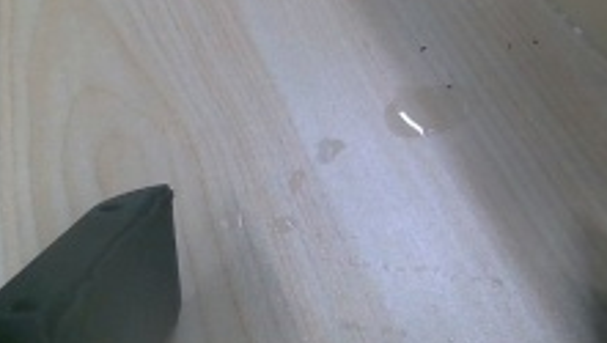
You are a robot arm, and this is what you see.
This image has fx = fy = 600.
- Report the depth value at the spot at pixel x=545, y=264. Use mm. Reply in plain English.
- Along the camera's viewing axis, the spot at pixel x=545, y=264 is 104 mm out.
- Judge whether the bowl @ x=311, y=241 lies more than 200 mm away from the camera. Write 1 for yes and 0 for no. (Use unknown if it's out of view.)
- unknown
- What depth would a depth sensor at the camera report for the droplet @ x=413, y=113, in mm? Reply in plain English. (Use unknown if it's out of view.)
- Looking through the camera, the droplet @ x=413, y=113 is about 122 mm away.
